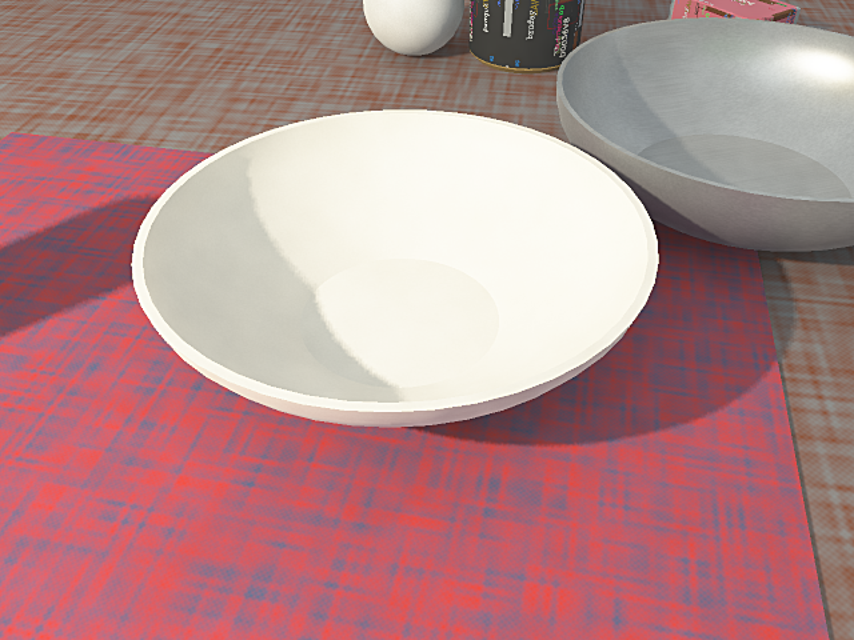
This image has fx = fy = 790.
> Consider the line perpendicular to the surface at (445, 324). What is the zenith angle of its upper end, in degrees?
0°
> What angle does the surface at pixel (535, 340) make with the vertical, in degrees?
58°
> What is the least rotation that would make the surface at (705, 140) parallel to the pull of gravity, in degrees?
89°
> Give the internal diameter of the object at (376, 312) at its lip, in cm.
18.2 centimeters
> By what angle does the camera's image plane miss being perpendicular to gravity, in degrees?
49°
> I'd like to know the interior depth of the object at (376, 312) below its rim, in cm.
4.5 centimeters
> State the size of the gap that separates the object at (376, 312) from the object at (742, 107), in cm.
0.6 centimeters
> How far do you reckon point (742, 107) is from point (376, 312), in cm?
25.7 centimeters
